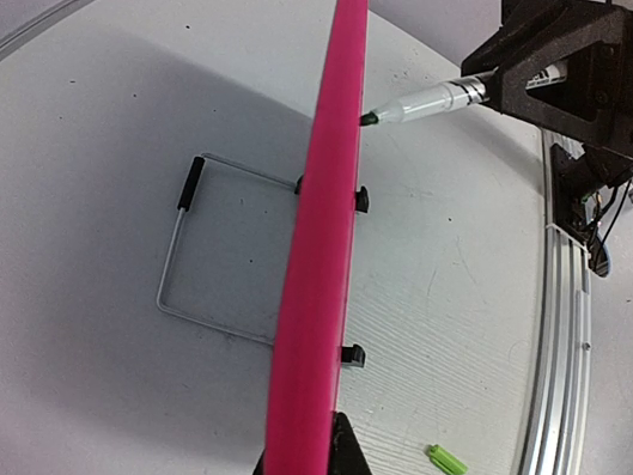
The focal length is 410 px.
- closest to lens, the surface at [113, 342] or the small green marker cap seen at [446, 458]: the surface at [113, 342]
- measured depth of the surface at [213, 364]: 294 millimeters
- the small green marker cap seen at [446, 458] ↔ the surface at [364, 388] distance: 104 millimeters
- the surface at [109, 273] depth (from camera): 293 millimeters
